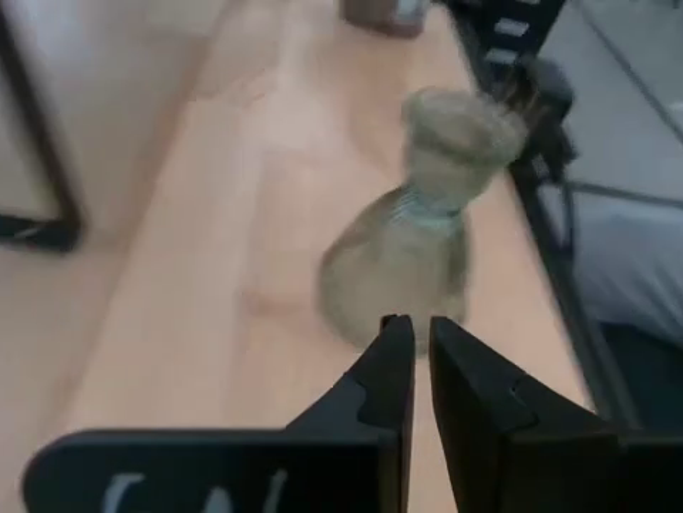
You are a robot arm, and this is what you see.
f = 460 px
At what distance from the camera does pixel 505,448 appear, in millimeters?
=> 58 millimeters
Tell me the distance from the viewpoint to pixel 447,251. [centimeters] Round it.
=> 17 centimeters
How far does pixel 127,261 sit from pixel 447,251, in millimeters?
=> 130 millimeters
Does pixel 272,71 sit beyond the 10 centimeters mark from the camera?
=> Yes
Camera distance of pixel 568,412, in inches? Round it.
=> 2 inches
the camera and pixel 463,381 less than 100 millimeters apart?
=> Yes
